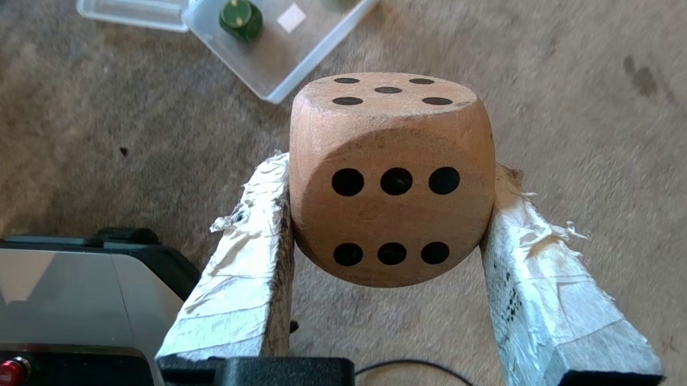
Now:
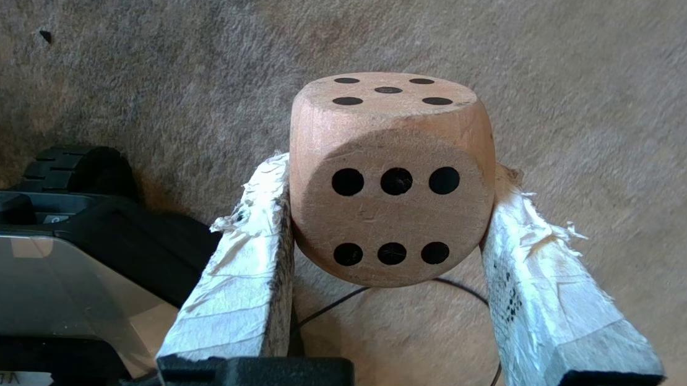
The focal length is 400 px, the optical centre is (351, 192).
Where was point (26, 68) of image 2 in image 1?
[100, 174]
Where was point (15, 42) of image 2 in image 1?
[98, 155]
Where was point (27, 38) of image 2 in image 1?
[108, 152]
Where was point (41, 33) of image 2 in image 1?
[120, 149]
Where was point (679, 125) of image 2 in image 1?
[604, 216]
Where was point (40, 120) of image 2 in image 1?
[99, 214]
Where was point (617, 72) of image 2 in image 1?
[546, 177]
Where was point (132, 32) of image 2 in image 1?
[187, 148]
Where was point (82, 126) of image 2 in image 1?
[131, 219]
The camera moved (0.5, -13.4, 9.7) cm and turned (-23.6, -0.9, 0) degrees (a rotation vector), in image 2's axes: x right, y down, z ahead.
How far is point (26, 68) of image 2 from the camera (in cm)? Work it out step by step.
In image 1: (100, 174)
Lens distortion: small
Without the rotation = (100, 174) rotated by (23.6, 0.9, 0) degrees = (81, -3)
Parallax in y = -3 - 68 = -71 px
Pixels from centre = -3 - 192 = -195 px
Depth = (focal length × move down - pixels from centre × move ahead) / parallax = (400 × (-13.4) - (-195) × 9.7) / (-71) = (-5360 - (-1891.5)) / (-71) = -3468.5 / (-71) = 48.9 cm
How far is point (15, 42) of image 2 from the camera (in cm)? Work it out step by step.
In image 1: (98, 155)
Lens distortion: small
Without the rotation = (98, 155) rotated by (23.6, 0.9, 0) degrees = (73, -27)
Parallax in y = -27 - 42 = -69 px
Pixels from centre = -27 - 192 = -219 px
Depth = (focal length × move down - pixels from centre × move ahead) / parallax = (400 × (-13.4) - (-219) × 9.7) / (-69) = (-5360 - (-2124.3)) / (-69) = -3235.7 / (-69) = 46.9 cm
